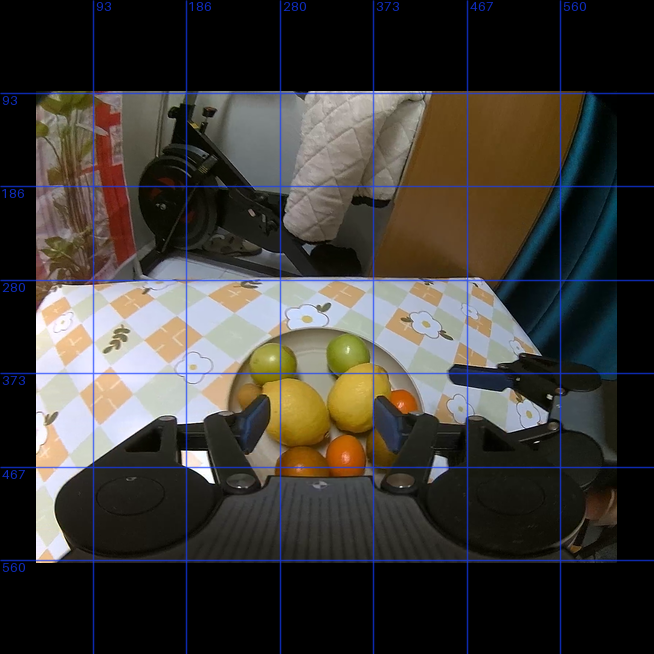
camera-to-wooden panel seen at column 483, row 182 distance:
414 mm
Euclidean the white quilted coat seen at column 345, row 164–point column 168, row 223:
869 mm
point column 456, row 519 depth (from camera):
41 mm
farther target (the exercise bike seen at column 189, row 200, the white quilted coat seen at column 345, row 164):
the exercise bike
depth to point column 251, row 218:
957 mm
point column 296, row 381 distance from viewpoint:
231 mm
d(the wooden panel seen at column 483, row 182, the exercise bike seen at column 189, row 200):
1021 mm
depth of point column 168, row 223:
1006 mm
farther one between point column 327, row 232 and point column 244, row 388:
point column 327, row 232
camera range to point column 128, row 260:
828 mm
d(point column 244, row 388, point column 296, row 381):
56 mm
